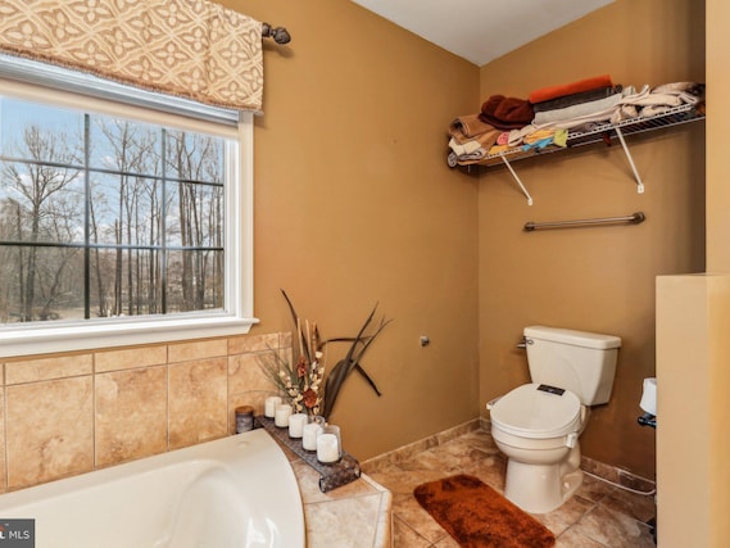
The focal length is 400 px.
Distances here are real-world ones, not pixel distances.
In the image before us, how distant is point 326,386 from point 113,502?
978 millimetres

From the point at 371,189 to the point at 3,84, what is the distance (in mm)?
1567

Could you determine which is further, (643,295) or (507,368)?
(507,368)

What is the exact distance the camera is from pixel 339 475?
1356 millimetres

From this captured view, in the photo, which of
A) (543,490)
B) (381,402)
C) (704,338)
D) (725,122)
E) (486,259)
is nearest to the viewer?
(704,338)

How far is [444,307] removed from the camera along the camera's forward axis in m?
2.63

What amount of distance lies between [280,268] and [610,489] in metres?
2.08

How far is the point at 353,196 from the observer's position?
2.16 meters

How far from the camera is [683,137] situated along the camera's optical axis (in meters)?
1.96

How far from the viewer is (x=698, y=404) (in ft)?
4.04

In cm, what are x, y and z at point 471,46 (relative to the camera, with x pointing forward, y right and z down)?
(260, 69, -148)

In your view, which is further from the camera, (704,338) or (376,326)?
(376,326)

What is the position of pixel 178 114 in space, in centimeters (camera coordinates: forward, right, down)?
(163, -77, -66)

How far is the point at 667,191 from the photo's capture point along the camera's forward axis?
2.01 m

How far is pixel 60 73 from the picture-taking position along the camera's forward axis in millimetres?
1365

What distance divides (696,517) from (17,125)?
8.49ft

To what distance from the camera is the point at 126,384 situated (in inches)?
58.4

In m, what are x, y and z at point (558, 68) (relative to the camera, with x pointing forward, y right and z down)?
(2.42, 1.17, -1.24)

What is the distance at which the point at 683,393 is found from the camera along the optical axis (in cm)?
127

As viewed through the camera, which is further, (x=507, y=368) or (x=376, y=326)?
(x=507, y=368)

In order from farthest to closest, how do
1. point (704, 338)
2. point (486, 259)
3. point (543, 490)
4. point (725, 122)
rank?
point (486, 259) → point (543, 490) → point (725, 122) → point (704, 338)

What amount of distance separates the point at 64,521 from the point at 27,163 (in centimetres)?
121

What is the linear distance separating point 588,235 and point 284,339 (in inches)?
70.8
